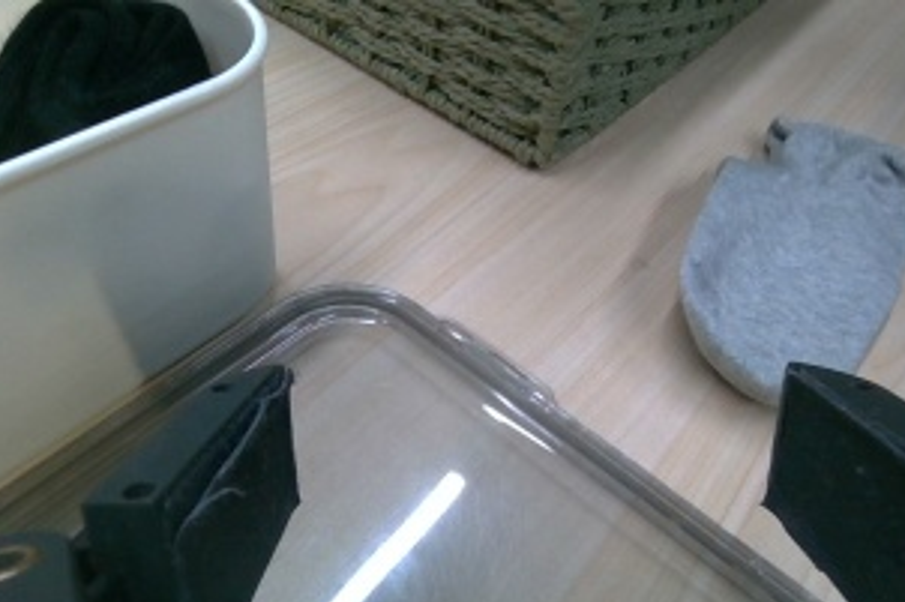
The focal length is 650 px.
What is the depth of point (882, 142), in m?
0.29
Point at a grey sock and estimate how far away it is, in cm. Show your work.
Position in the image: (807, 247)
Edge pixels: (699, 217), (895, 306)
Apparent span = sqrt((895 - 699)^2 + (306 - 217)^2) = 215 px
True span ≈ 7.3 cm
Distance = focal length * true span / apparent span = 650 * 7.3 / 215 = 22.1 cm
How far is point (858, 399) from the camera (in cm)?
8.1
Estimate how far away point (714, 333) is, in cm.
18.6
